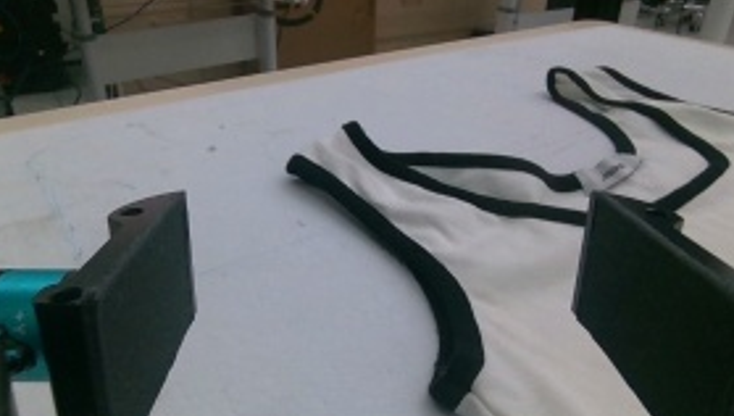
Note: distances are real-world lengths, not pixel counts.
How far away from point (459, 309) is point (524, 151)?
0.167 meters

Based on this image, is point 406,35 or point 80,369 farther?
point 406,35

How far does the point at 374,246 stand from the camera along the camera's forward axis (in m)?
0.245

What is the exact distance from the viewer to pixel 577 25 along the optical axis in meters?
0.669

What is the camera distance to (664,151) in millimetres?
349

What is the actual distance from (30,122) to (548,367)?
34.6 cm

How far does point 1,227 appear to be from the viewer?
9.78 inches

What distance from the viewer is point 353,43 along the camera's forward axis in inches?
101.72

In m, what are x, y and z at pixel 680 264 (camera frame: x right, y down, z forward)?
(0.043, 0.008, 0.081)

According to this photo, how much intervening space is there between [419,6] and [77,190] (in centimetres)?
263.9

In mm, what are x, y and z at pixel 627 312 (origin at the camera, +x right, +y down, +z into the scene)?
(42, 17, 94)

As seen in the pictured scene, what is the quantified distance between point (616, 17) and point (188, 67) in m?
1.258

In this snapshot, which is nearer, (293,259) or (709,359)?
(709,359)

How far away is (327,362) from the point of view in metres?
0.185

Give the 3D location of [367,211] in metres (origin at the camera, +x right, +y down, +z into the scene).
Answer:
(0.000, 0.002, 0.261)

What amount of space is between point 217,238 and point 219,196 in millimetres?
40

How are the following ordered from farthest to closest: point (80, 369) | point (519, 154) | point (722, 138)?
point (722, 138) > point (519, 154) > point (80, 369)

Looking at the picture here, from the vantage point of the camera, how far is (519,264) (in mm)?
238

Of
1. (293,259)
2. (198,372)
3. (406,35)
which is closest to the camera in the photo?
(198,372)

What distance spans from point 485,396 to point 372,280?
2.63 inches

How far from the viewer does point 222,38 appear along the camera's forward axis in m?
1.873

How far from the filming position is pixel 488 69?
49.5 centimetres
